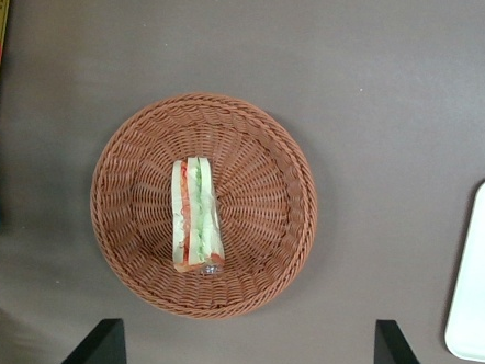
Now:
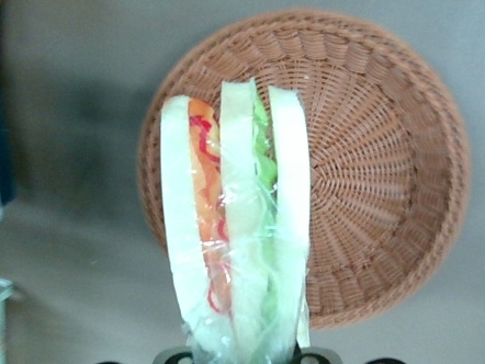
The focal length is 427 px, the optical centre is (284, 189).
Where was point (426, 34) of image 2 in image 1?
[286, 105]
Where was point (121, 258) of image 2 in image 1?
[78, 277]
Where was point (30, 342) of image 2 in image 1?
[0, 355]
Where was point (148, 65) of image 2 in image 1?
[100, 132]
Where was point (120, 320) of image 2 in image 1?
[76, 330]
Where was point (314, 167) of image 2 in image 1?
[217, 198]
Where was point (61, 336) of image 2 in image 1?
[27, 347]
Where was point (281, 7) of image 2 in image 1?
[189, 91]
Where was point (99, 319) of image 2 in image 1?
[59, 330]
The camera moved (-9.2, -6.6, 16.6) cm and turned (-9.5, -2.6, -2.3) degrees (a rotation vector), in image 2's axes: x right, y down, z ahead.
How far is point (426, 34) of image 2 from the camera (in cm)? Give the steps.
Match in image 1: (286, 105)
Lens distortion: small
Without the rotation = (286, 105) rotated by (9.5, 2.6, 2.3) degrees = (311, 29)
Parallax in x = 311 - 426 = -115 px
Pixels from centre = 311 - 284 = 27 px
Depth = (focal length · move right - pixels from centre · move ahead) / parallax = (427 · (-9.2) - 27 · 16.6) / (-115) = (-3928.4 - 448.2) / (-115) = -4376.6 / (-115) = 38.1 cm
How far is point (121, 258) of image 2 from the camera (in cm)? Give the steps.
Match in image 1: (78, 277)
Lens distortion: small
Without the rotation = (78, 277) rotated by (9.5, 2.6, 2.3) degrees = (103, 196)
Parallax in y = 196 - 258 = -62 px
Pixels from centre = 196 - 189 = 7 px
Depth = (focal length · move down - pixels from centre · move ahead) / parallax = (427 · (-6.6) - 7 · 16.6) / (-62) = (-2818.2 - 116.2) / (-62) = -2934.4 / (-62) = 47.3 cm
